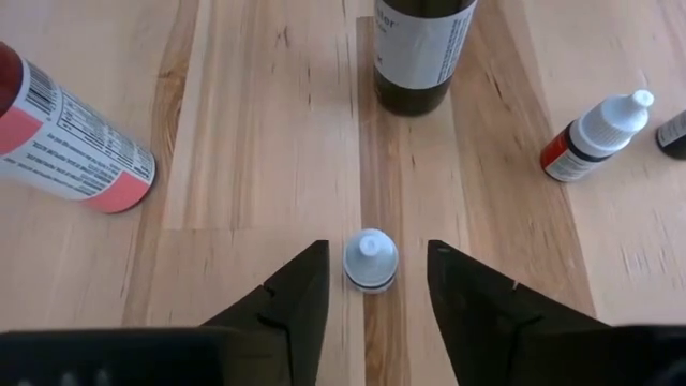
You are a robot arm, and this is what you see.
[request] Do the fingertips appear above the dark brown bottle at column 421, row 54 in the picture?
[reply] no
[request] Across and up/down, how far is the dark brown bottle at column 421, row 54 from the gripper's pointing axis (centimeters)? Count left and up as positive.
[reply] [-1.5, 5.9]
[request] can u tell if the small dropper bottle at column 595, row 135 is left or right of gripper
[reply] right
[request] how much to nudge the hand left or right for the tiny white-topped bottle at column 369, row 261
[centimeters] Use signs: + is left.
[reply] 0.5
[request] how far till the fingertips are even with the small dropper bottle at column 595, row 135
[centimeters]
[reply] 2.2
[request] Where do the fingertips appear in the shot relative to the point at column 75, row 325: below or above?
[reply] above
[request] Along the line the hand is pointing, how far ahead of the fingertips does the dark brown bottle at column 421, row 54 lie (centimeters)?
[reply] 3.6
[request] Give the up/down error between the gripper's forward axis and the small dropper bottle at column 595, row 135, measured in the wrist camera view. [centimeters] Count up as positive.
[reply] 3.3
